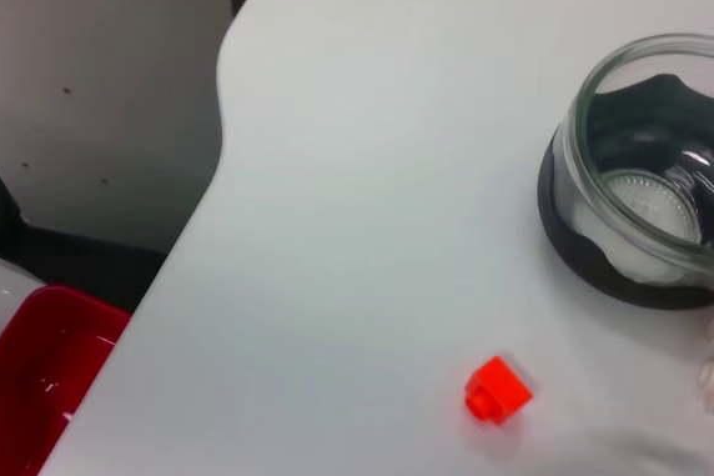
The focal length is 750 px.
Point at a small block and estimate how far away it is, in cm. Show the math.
Location: (496, 391)
Opposite edges: (471, 414), (515, 374)
Span in pixels = sqrt((515 - 471)**2 + (414 - 374)**2) = 59 px
True span ~ 1.8 cm
Distance from the camera = focal length * true span / span in pixels = 750 * 1.8 / 59 = 22.9 cm
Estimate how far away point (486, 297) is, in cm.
23.9
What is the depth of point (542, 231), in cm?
24.9
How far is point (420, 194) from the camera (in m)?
0.254
